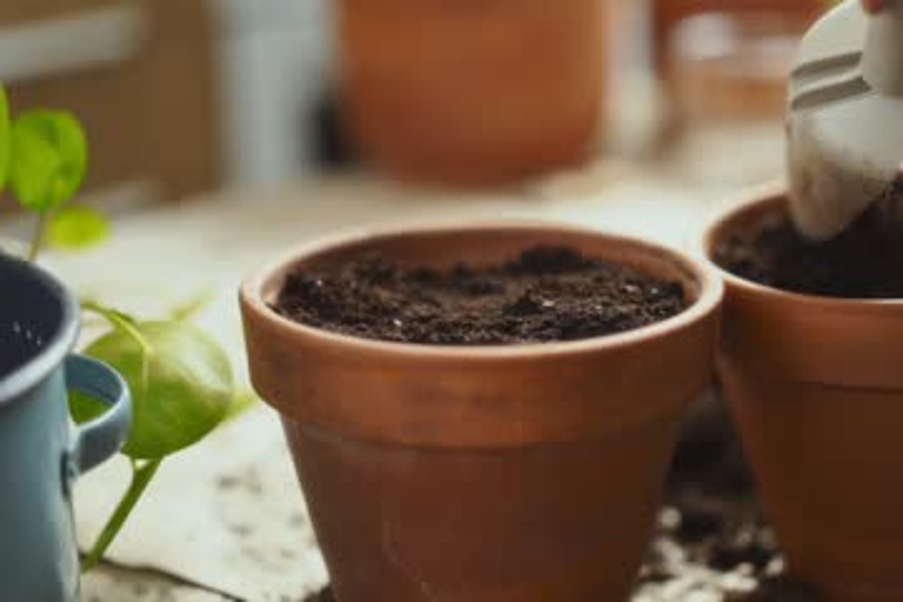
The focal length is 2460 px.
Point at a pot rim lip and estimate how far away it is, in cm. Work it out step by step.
Position in the image: (480, 349)
Edge pixels: (239, 294), (721, 294)
Span in the image = 721 - 239 = 482 px
Real span: about 14.2 cm
Depth = focal length * real span / span in the image = 2460 * 14.2 / 482 = 72.5 cm
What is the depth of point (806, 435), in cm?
75.1
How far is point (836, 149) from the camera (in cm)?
74.7
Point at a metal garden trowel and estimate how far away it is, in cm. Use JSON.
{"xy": [859, 104], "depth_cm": 73.9}
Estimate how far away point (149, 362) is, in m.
0.73
